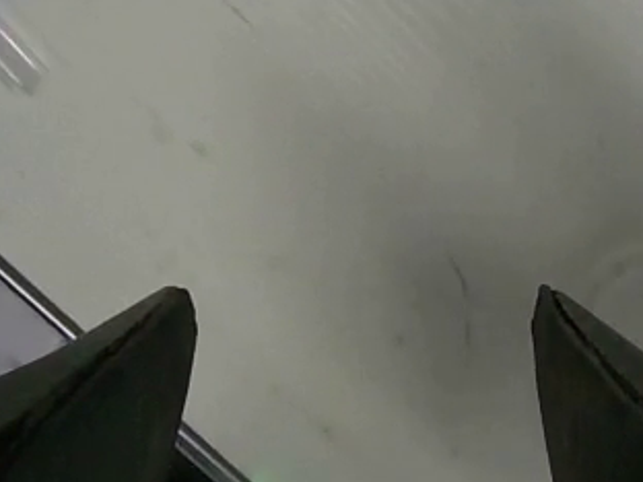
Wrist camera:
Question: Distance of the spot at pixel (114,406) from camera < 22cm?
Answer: yes

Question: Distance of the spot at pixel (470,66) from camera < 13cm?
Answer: no

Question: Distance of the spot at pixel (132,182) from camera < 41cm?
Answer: yes

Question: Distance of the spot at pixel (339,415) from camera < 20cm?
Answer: no

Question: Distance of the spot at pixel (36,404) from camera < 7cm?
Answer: no

